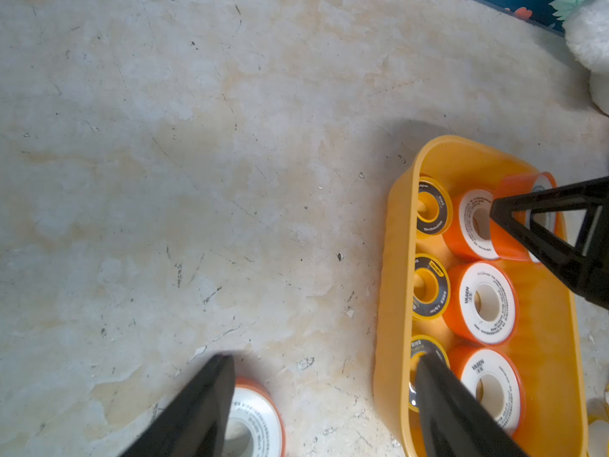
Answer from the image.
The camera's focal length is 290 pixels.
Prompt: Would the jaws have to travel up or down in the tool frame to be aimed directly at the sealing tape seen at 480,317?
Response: down

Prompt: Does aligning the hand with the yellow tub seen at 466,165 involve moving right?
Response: yes

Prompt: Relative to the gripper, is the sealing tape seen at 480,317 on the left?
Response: no

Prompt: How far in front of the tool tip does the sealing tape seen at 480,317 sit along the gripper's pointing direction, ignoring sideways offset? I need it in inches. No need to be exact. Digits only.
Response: 5

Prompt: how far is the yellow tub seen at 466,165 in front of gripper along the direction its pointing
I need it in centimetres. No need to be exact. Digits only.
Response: 19

